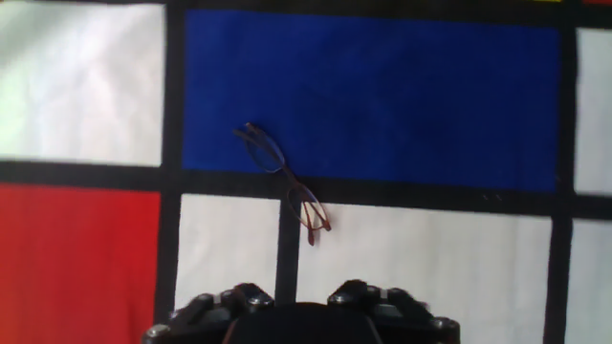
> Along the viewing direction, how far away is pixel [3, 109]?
Approximately 16.6 in.
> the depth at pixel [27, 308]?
Approximately 16.7 in.
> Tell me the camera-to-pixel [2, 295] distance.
Approximately 16.7 in.
